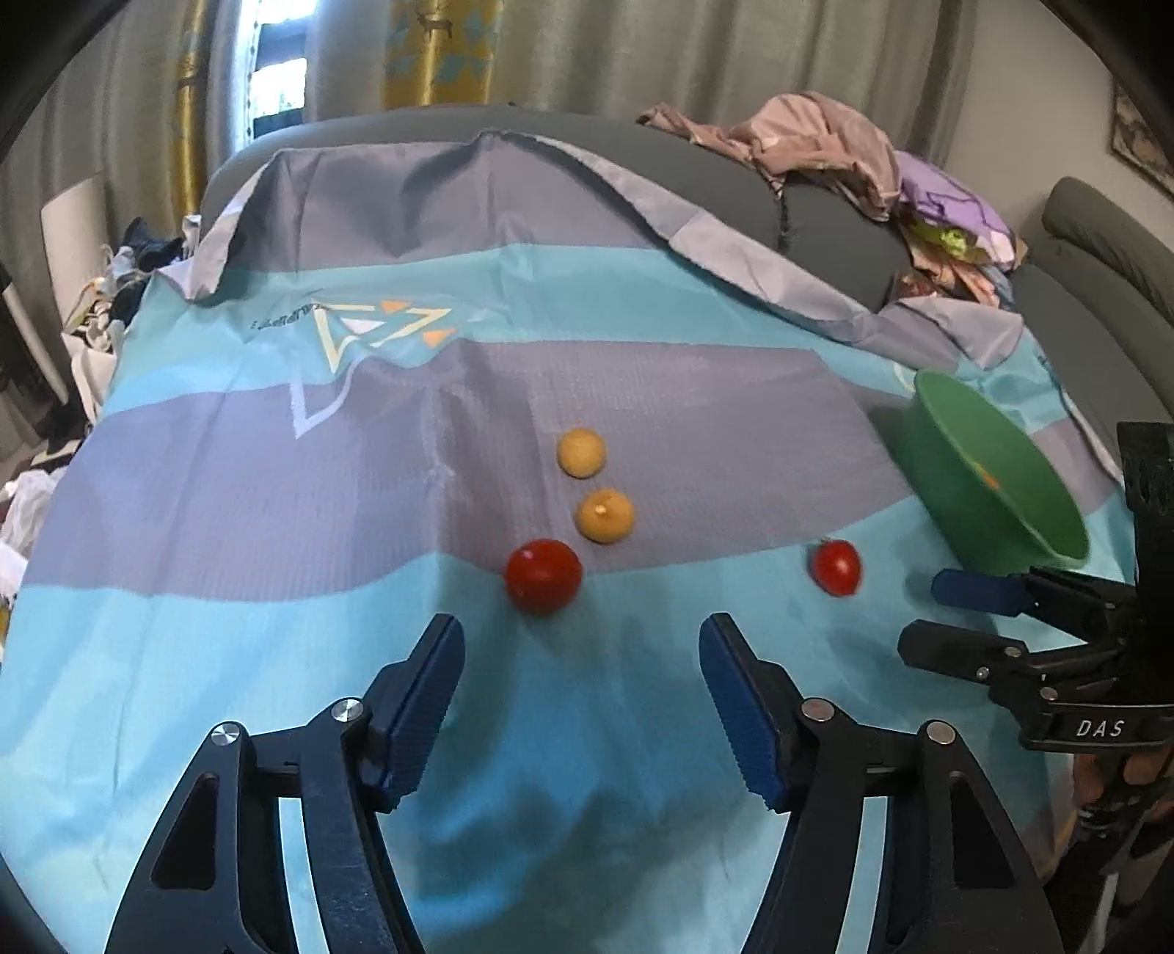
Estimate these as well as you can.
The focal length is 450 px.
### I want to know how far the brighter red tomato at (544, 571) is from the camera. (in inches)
Around 6.9 in.

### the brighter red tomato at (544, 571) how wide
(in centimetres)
About 3.2 cm across.

